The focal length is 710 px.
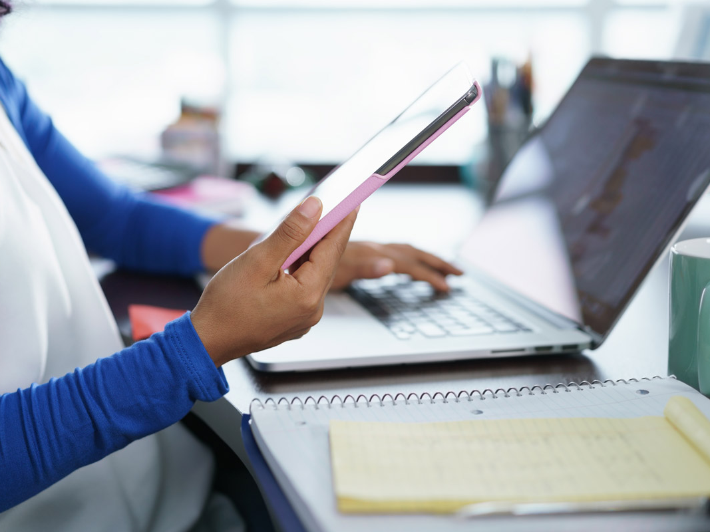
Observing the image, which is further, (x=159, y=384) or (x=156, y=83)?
(x=156, y=83)

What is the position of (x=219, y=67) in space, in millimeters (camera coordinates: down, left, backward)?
(-461, 315, -1646)

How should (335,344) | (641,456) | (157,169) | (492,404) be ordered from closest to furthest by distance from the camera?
1. (641,456)
2. (492,404)
3. (335,344)
4. (157,169)

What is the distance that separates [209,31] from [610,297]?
4.31 ft

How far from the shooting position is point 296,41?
173 cm

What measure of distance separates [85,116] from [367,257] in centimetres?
122

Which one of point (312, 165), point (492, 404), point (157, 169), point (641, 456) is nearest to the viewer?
point (641, 456)

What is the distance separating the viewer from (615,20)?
1703mm

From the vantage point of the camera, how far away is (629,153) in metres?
0.73

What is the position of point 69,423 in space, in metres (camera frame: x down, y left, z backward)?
(0.11, 0.20, -0.50)

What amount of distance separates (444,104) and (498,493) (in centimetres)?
29

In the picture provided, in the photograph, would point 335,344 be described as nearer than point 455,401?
No

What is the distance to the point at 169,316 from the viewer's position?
75 cm

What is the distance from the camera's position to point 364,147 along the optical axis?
2.21 feet

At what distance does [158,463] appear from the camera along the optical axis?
2.38 ft

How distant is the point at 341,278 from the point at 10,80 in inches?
18.2

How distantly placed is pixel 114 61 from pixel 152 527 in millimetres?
1337

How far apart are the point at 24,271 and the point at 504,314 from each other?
0.46m

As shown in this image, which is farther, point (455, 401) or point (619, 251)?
point (619, 251)

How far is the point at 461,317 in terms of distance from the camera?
2.39 ft

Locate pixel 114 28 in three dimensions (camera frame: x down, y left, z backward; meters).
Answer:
(-0.57, 0.58, -1.69)

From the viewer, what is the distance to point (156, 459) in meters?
0.72

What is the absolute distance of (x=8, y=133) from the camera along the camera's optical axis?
0.71 m
